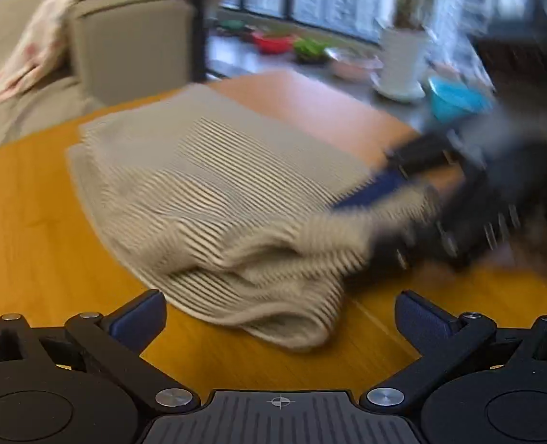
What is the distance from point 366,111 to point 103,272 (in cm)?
38.8

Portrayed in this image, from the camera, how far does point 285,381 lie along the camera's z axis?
18.3 cm

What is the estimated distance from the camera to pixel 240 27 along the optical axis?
2844 mm

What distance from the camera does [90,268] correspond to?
232 mm

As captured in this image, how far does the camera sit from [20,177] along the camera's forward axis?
307 mm

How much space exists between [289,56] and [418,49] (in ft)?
3.428

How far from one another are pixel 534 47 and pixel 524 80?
0.090ft

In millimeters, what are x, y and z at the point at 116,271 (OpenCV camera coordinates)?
(-109, 35, 232)

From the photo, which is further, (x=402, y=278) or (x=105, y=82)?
(x=105, y=82)

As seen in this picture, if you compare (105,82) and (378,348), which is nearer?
(378,348)

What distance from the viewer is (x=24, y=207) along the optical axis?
273 mm

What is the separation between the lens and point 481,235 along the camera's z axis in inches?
5.55

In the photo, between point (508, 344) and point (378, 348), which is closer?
point (508, 344)

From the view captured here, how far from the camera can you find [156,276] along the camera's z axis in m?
0.216

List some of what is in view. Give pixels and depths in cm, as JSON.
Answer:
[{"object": "potted plant", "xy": [402, 57], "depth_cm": 165.3}, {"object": "wooden table", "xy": [28, 225], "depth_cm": 25.7}, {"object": "pink patterned cloth", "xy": [53, 29], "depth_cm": 60.8}]

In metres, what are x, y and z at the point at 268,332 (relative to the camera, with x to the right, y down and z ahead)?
(-0.003, 0.062, 0.196)

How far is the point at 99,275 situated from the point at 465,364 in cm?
22.7

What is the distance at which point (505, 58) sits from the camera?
0.157 m
